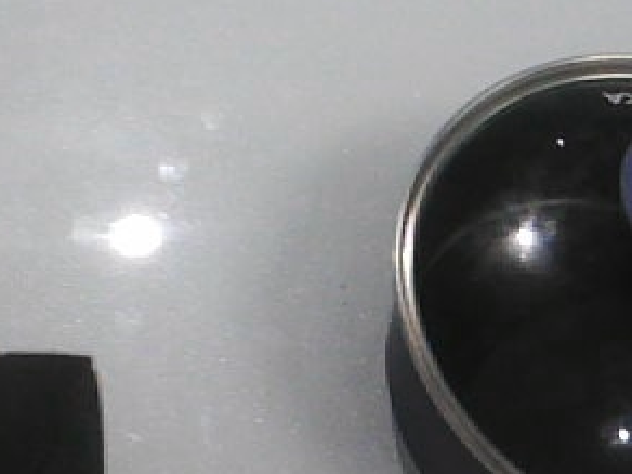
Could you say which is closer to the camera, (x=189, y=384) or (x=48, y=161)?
(x=189, y=384)

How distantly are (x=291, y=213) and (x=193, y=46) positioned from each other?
95mm

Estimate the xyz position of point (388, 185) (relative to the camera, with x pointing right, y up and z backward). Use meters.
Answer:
(0.030, 0.022, -0.442)

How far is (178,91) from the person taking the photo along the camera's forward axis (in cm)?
46.1

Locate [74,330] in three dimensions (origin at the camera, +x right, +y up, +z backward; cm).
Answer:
(-9.0, -3.4, -40.7)

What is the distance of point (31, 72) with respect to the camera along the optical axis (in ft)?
1.52

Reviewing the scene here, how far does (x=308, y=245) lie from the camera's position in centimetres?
42.7

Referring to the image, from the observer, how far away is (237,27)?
47.9cm

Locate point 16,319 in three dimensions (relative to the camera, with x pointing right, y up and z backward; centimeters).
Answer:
(-11.1, -3.0, -40.8)

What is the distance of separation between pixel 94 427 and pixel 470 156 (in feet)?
0.84

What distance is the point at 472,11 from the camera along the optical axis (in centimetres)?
48.8

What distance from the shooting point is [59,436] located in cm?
9.8

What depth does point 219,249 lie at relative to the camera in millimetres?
425

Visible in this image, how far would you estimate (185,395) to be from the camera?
39.6cm

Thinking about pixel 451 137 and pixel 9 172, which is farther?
pixel 9 172

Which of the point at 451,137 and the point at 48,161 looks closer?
the point at 451,137

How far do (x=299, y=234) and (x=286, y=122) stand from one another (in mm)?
55

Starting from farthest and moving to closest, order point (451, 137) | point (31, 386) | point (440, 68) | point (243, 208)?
point (440, 68), point (243, 208), point (451, 137), point (31, 386)

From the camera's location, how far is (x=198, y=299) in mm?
415

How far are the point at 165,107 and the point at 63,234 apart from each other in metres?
0.07

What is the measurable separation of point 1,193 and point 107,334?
7.6 cm

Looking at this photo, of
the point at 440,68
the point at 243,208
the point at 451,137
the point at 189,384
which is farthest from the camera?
the point at 440,68

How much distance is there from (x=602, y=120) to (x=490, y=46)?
0.14 meters
